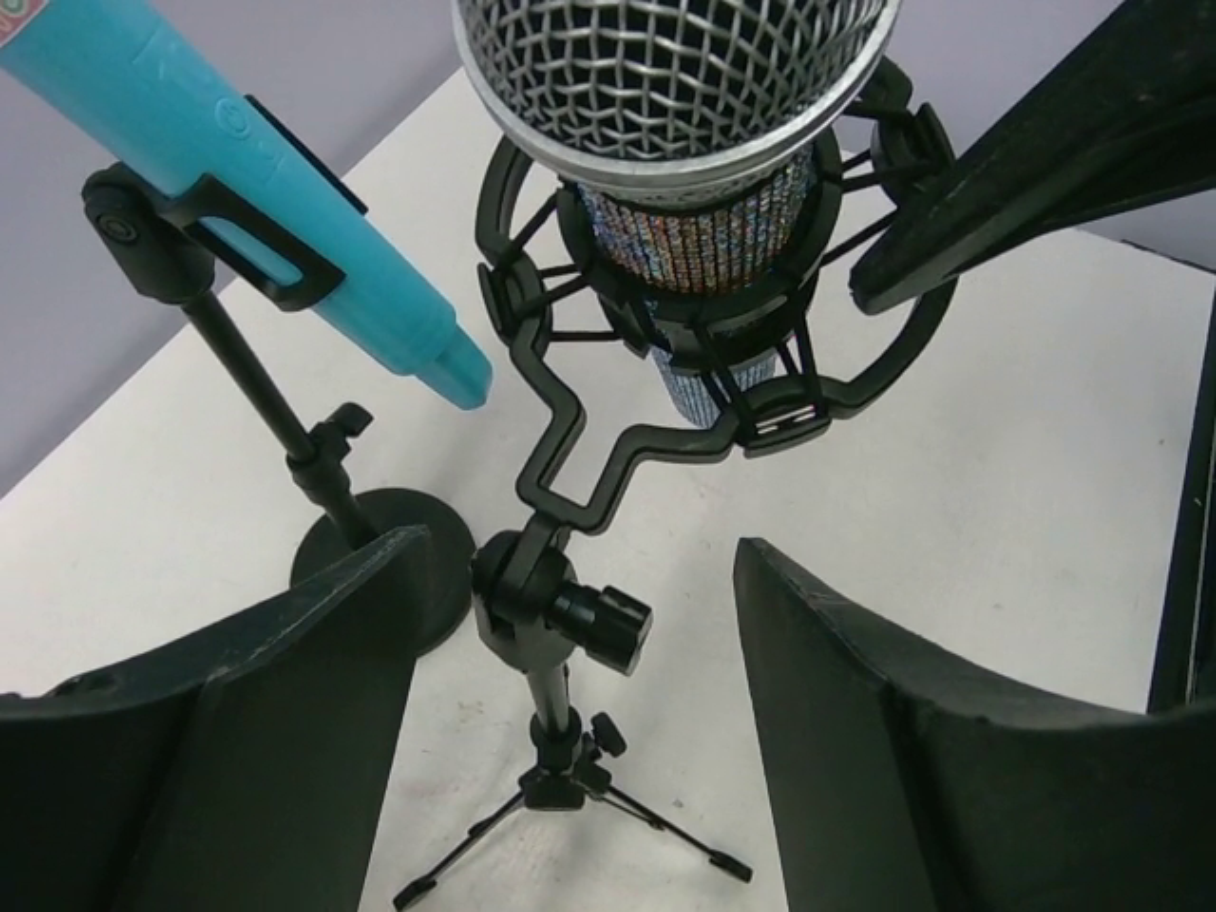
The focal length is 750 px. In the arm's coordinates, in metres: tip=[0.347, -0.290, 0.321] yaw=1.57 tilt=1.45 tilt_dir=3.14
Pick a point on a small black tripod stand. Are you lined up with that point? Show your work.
Small black tripod stand: at (162, 261)
Going straight down, the gripper lands at: (579, 550)
Offset right in the picture ≈ -0.129 m
Offset up in the picture ≈ 0.104 m
Picture right, in the arm's axes = (cos(yaw), sin(yaw)) = (cos(1.57), sin(1.57)) = (0.001, 1.000)
Picture up, in the arm's axes = (-sin(yaw), cos(yaw)) = (-1.000, 0.001)
Move = offset right × picture right + offset up × picture up = -0.129 × (0.001, 1.000) + 0.104 × (-1.000, 0.001) = (-0.104, -0.129) m
Target = tip + move = (0.347, -0.290) + (-0.104, -0.129) = (0.243, -0.419) m
Length of the move = √((-0.104)² + (-0.129)²) = 0.166 m
Lined up (within 0.02 m)? 0.166 ≥ 0.02, so no
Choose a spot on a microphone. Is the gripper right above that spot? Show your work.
Microphone: at (103, 61)
Going straight down, the gripper lands at: (579, 550)
Offset right in the picture ≈ -0.110 m
Offset up in the picture ≈ 0.100 m
Picture right, in the arm's axes = (cos(yaw), sin(yaw)) = (cos(1.57), sin(1.57)) = (0.001, 1.000)
Picture up, in the arm's axes = (-sin(yaw), cos(yaw)) = (-1.000, 0.001)
Move = offset right × picture right + offset up × picture up = -0.110 × (0.001, 1.000) + 0.100 × (-1.000, 0.001) = (-0.100, -0.110) m
Target = tip + move = (0.347, -0.290) + (-0.100, -0.110) = (0.247, -0.400) m
Length of the move = √((-0.100)² + (-0.110)²) = 0.149 m
Lined up (within 0.02 m)? 0.149 ≥ 0.02, so no
